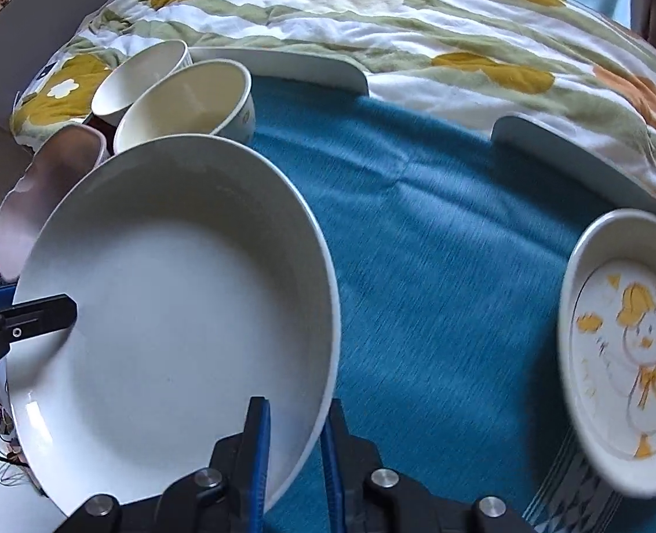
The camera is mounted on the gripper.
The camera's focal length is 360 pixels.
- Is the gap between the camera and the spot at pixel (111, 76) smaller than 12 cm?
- no
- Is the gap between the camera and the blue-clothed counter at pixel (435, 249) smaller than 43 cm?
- yes
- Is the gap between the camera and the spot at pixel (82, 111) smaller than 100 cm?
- yes
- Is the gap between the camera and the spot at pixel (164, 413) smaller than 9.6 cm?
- no
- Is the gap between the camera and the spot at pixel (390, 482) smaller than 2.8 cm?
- no
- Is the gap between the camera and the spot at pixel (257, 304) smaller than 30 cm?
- yes
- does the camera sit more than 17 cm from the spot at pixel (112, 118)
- yes
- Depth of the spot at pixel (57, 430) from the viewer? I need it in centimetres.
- The camera is 12.1 cm from the spot at pixel (57, 430).
